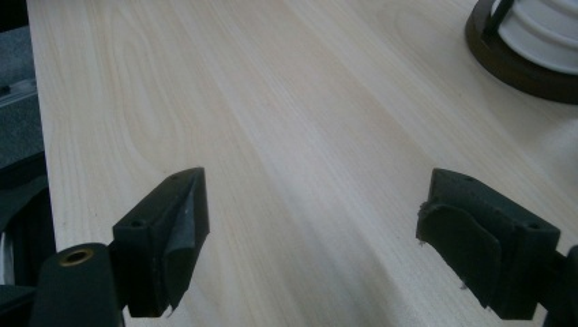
The camera is separated from the spot at (371,247) by 14 centimetres.
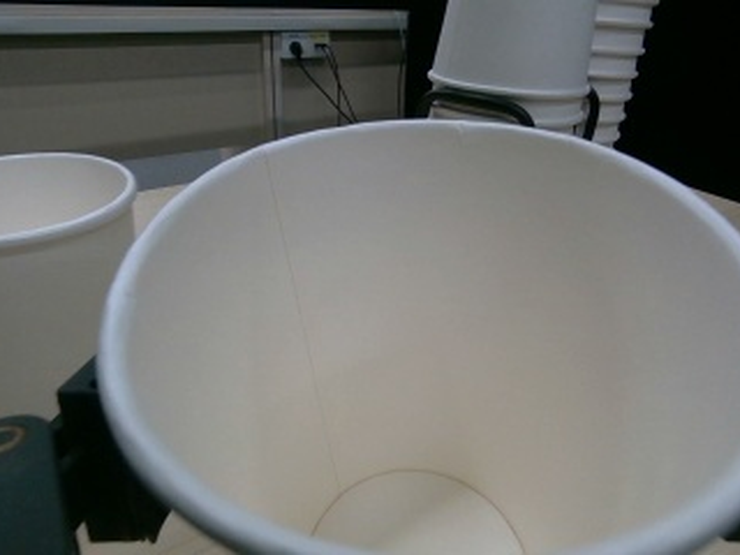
The camera is separated from the empty cup at (456,348) by 14 centimetres.
